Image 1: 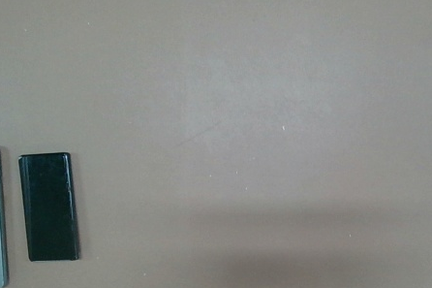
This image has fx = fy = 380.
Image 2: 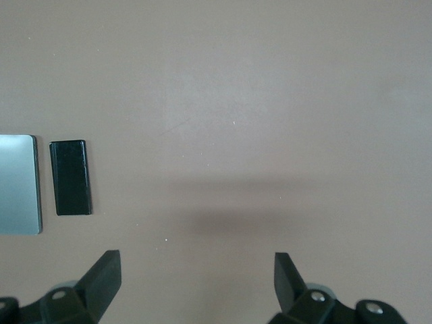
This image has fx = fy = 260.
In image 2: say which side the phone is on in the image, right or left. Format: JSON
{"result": "left"}
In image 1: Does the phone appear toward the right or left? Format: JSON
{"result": "left"}
